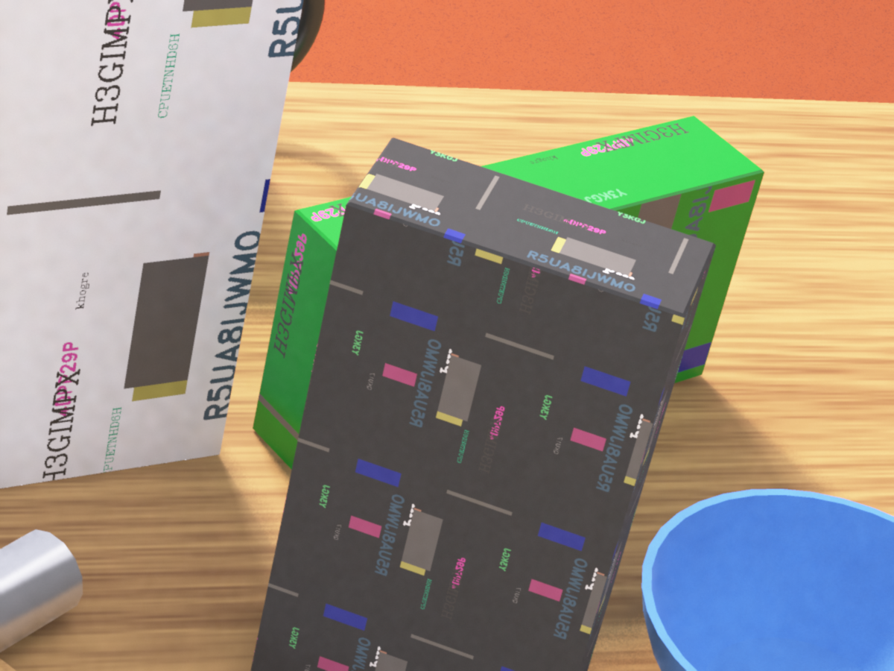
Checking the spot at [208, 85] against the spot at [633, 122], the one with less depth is the spot at [208, 85].
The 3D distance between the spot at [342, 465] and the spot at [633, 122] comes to 16 inches.
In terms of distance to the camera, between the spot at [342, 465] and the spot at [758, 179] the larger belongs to the spot at [758, 179].
